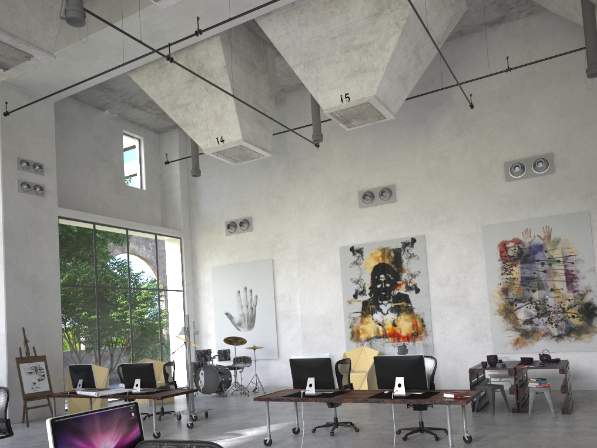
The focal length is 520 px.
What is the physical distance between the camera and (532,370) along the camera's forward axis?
11.3 m

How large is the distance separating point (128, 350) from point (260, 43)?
25803mm

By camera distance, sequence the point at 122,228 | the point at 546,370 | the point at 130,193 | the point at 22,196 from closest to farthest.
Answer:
the point at 546,370
the point at 22,196
the point at 122,228
the point at 130,193

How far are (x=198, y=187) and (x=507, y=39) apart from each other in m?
10.0

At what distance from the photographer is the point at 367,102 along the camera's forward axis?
1025 cm

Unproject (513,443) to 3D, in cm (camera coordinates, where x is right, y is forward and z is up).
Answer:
(290, 660, -293)

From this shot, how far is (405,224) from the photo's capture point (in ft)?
43.8

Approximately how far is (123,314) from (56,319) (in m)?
20.7

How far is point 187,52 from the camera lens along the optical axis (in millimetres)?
11724

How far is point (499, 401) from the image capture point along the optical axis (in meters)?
9.95

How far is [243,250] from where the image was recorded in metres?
16.3

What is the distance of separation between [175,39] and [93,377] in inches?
278

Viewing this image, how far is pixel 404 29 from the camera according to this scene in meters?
9.76

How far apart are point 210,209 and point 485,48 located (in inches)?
362

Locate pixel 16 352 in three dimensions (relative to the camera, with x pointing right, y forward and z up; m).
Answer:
(-6.40, 11.39, -2.89)

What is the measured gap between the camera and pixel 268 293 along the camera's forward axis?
51.1 feet

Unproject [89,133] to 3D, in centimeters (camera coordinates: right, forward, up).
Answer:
(-605, 1545, 257)

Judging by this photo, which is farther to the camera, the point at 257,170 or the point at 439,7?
the point at 257,170

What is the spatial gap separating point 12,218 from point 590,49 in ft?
39.5

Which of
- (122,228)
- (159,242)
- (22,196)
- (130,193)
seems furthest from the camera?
(159,242)

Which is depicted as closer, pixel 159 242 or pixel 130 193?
pixel 130 193

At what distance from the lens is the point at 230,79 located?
1140 centimetres

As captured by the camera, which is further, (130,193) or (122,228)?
(130,193)
